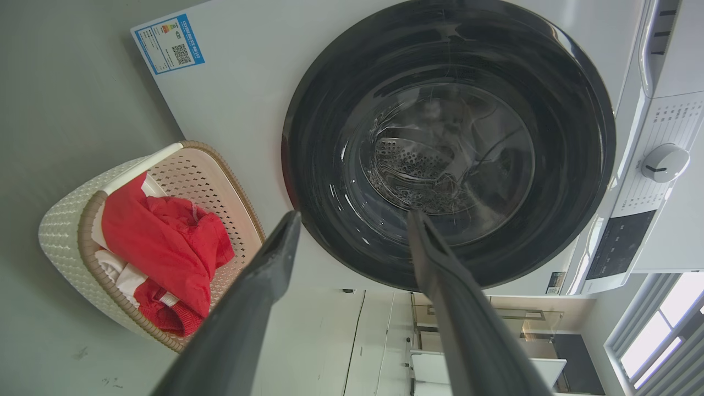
A string stretched from point (215,141) to point (540,267) would measure 624 mm.
Measured from the camera, the closer of point (215,141) and point (71,109) is point (71,109).
The range from the camera to point (540,267) is 463 mm.
Looking through the camera, point (92,380) is about 373 mm away.
Point (117,131) has a depth from the camera of 423 mm.
Measured from the camera, point (159,32) is 407 mm away.
Point (356,220) has a depth from the camera of 528 mm.
